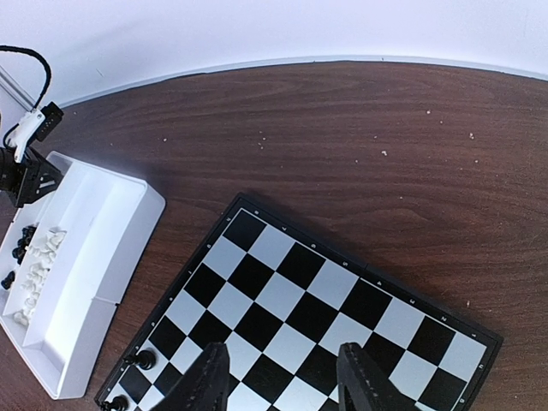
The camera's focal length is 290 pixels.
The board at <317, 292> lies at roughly 0.23 m from the camera.
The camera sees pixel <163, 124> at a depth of 0.39 m.
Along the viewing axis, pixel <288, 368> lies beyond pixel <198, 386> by 0.14 m.
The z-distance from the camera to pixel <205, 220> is 0.30 m.
